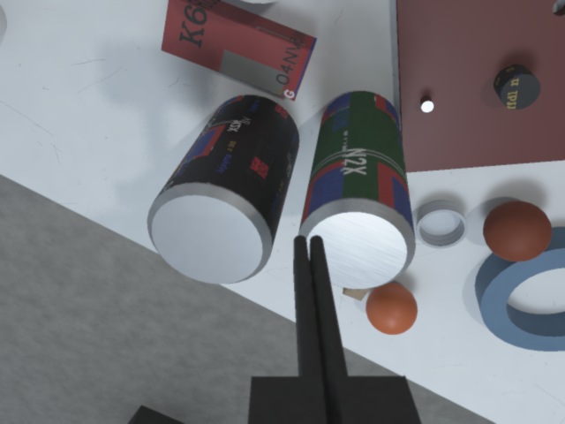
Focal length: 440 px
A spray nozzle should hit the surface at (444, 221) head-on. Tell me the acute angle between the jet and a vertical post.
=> Approximately 0°
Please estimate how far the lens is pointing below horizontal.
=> Approximately 53°
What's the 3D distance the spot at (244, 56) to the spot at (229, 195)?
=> Approximately 0.099 m
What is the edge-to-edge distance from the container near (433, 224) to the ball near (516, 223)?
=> Approximately 0.010 m
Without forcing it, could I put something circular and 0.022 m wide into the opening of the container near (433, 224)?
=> Yes
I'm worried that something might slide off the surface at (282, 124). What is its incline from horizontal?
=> Approximately 90°
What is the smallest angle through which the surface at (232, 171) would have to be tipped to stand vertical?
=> Approximately 0°
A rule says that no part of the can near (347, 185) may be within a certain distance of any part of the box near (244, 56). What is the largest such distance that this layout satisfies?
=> Approximately 0.023 m
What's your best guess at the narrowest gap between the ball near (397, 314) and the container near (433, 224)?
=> Approximately 0.048 m
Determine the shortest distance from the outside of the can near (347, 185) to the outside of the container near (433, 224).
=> Approximately 0.053 m
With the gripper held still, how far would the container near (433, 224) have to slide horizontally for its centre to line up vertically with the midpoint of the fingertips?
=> Approximately 0.126 m
